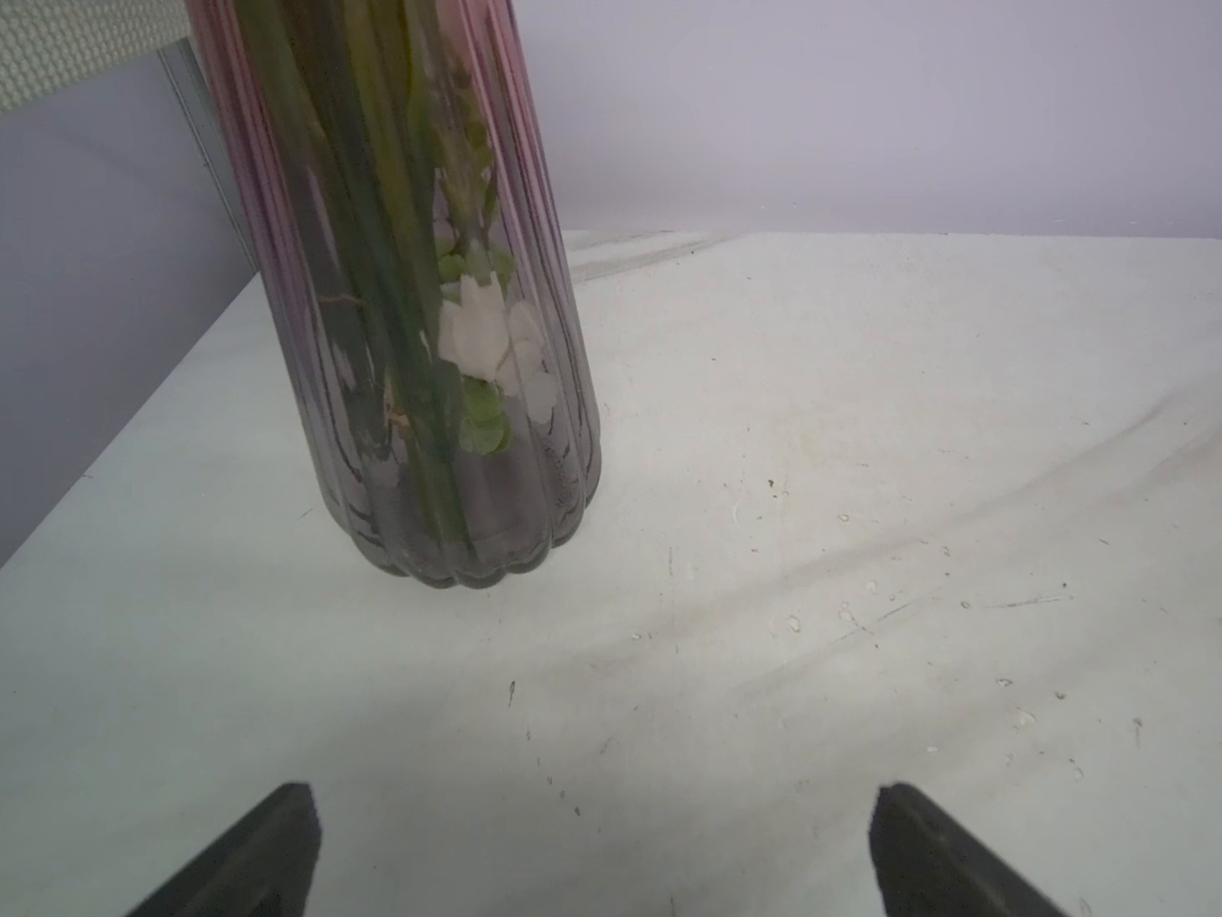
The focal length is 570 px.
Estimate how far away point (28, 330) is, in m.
0.26
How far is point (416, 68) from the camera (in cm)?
11.6
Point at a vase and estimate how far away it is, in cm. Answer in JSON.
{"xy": [372, 99], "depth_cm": 11.4}
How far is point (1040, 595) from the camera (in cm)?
19.8
